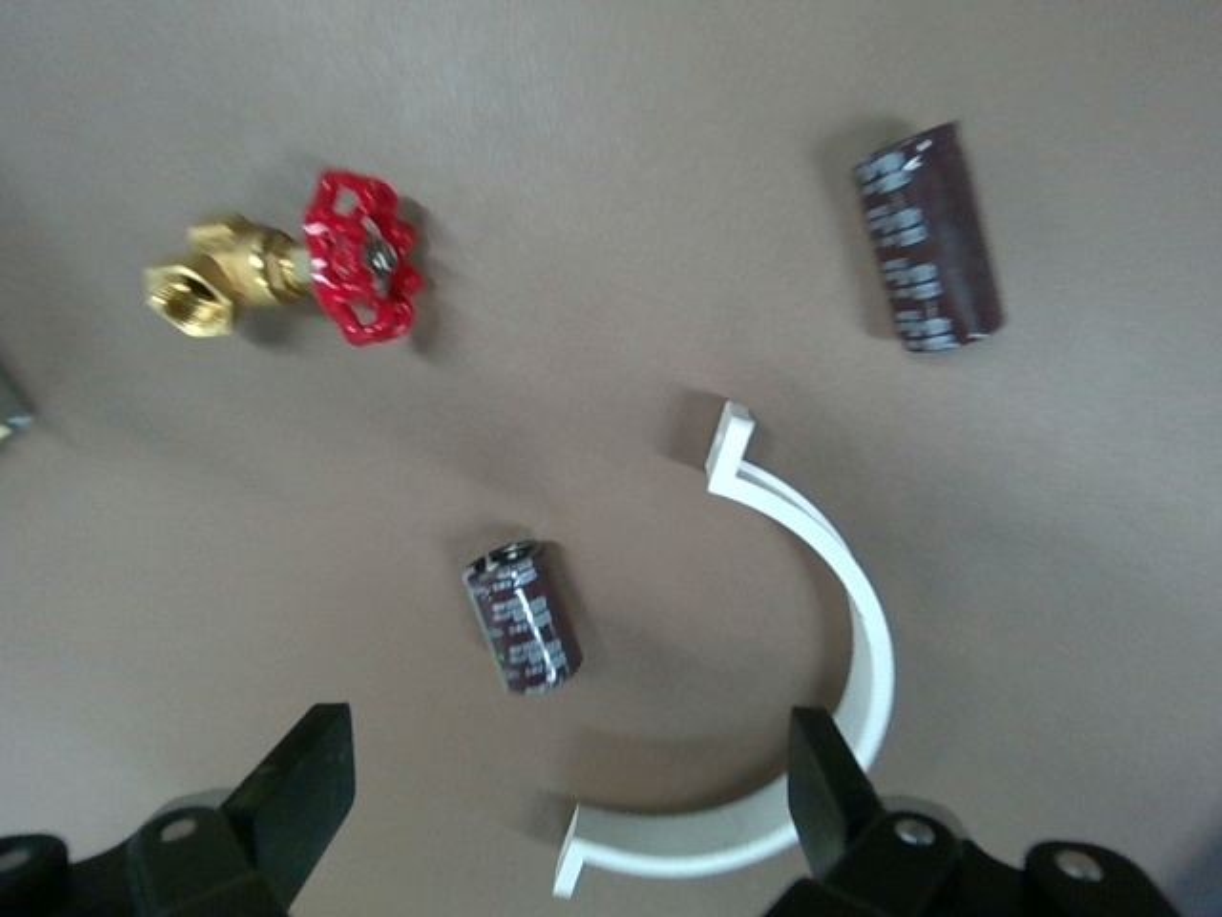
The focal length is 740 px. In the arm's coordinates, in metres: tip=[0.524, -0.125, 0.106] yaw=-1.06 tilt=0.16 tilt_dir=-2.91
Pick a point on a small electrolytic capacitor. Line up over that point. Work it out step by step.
Small electrolytic capacitor: at (520, 618)
Going straight down, the gripper lands at: (602, 561)
Error right in the picture ≈ -0.026 m
Error up in the picture ≈ -0.010 m
Picture right, in the arm's axes = (cos(yaw), sin(yaw)) = (cos(-1.06), sin(-1.06)) = (0.489, -0.872)
Picture up, in the arm's axes = (-sin(yaw), cos(yaw)) = (0.872, 0.489)
Move = error right × picture right + error up × picture up = -0.026 × (0.489, -0.872) + (-0.010) × (0.872, 0.489) = (-0.021, 0.018) m
Target = tip + move = (0.524, -0.125) + (-0.021, 0.018) = (0.503, -0.107) m
Distance to move = √((-0.021)² + 0.018²) = 0.028 m
Lined up before the move (within 0.02 m)? 0.028 ≥ 0.02, so no
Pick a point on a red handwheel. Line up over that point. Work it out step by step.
Red handwheel: at (333, 256)
Going straight down, the gripper lands at: (602, 561)
Error right in the picture ≈ -0.069 m
Error up in the picture ≈ 0.108 m
Picture right, in the arm's axes = (cos(yaw), sin(yaw)) = (cos(-1.06), sin(-1.06)) = (0.489, -0.872)
Picture up, in the arm's axes = (-sin(yaw), cos(yaw)) = (0.872, 0.489)
Move = error right × picture right + error up × picture up = -0.069 × (0.489, -0.872) + 0.108 × (0.872, 0.489) = (0.060, 0.113) m
Target = tip + move = (0.524, -0.125) + (0.060, 0.113) = (0.584, -0.012) m
Distance to move = √(0.060² + 0.113²) = 0.128 m
Lined up before the move (within 0.02 m)? 0.128 ≥ 0.02, so no
